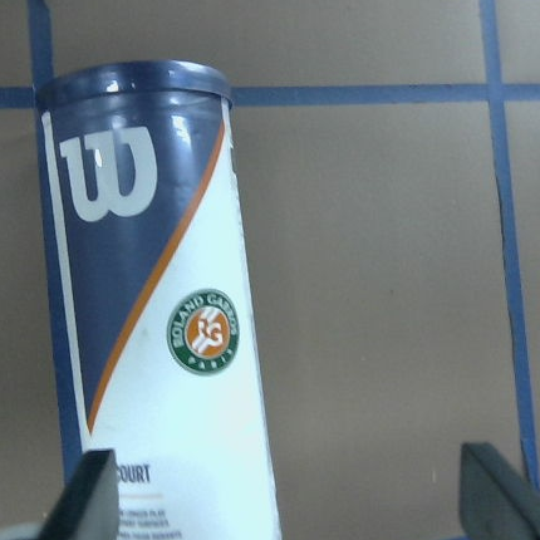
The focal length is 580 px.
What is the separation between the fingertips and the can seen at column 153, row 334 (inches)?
2.6 inches
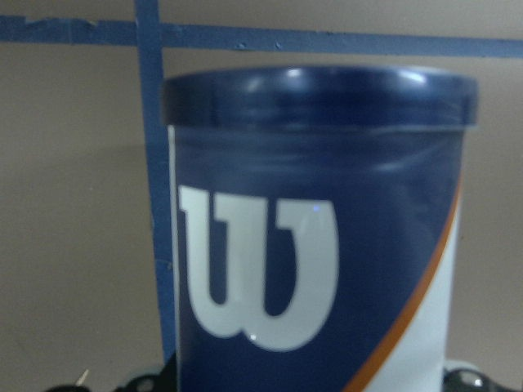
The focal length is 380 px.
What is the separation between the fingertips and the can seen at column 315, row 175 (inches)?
2.8 inches
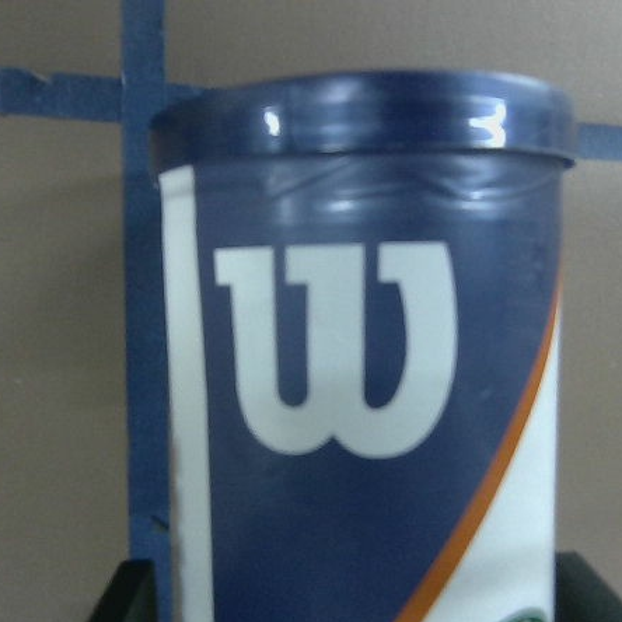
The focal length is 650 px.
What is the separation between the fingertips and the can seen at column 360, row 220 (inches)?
3.8 inches
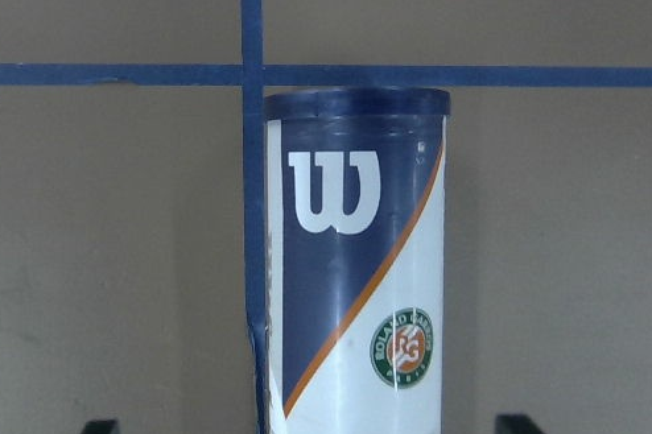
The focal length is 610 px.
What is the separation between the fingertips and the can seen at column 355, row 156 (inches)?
4.0 inches
